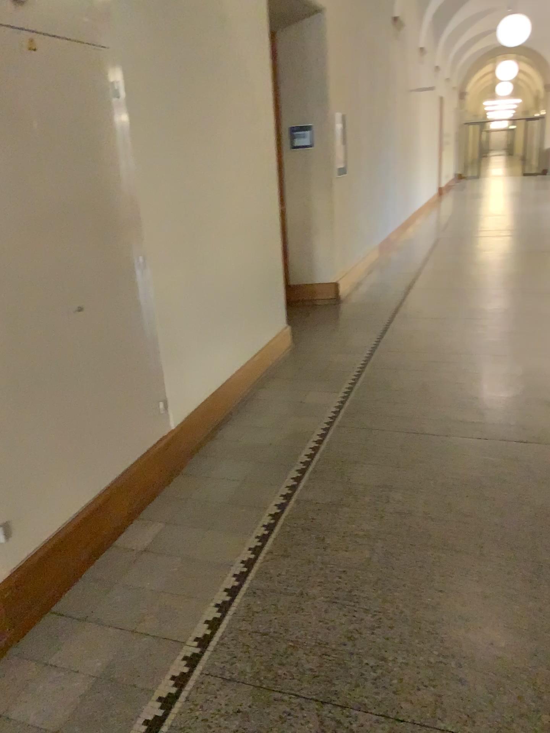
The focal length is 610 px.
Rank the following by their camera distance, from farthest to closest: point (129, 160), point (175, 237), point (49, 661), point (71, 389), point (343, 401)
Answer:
point (343, 401), point (175, 237), point (129, 160), point (71, 389), point (49, 661)

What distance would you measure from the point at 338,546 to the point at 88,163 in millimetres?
1780

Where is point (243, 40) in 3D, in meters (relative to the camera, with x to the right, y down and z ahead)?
(-0.18, -1.90, 3.62)

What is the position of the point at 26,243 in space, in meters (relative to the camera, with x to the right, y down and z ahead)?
(-0.83, -0.38, 2.03)

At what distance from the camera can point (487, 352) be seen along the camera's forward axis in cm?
447

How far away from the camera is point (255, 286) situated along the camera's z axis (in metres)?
4.00

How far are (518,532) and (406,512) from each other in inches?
17.6

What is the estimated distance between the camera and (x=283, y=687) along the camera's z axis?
1791 millimetres

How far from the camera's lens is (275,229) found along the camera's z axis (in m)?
4.30

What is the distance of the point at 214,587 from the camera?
2.21 metres

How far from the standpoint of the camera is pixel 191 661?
190cm

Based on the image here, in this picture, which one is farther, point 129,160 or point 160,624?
point 129,160

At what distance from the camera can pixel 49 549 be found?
2.18 meters

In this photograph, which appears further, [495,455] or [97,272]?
[495,455]

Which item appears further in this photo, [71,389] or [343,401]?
[343,401]

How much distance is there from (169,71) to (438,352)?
108 inches

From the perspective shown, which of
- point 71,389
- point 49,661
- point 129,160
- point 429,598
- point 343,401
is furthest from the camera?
point 343,401

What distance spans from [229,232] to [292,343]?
5.05 ft

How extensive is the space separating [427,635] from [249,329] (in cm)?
237

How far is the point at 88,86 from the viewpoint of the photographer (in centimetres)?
227

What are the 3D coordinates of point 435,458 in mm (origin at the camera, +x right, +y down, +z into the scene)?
(811, 500, 3045)

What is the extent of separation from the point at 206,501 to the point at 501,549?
4.18 ft

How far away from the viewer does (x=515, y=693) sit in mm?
1718
